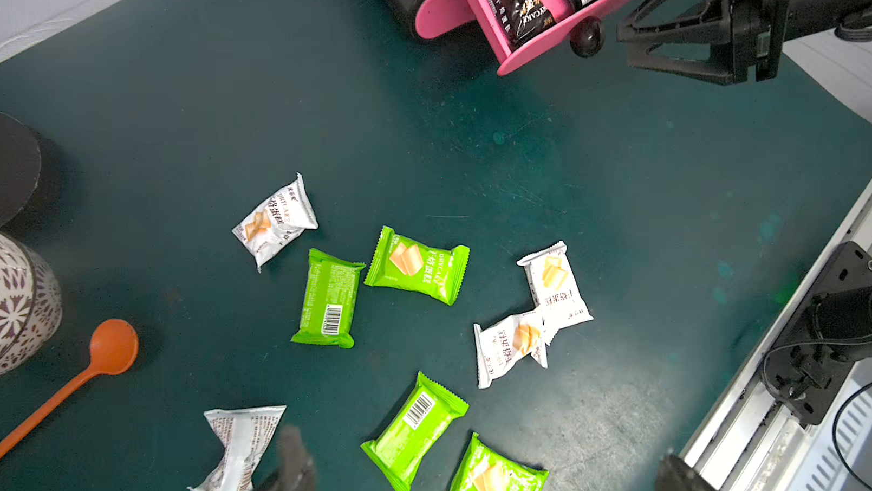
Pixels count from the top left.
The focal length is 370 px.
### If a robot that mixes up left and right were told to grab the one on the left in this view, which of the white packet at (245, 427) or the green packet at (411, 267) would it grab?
the green packet

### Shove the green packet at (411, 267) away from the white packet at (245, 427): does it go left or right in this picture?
right

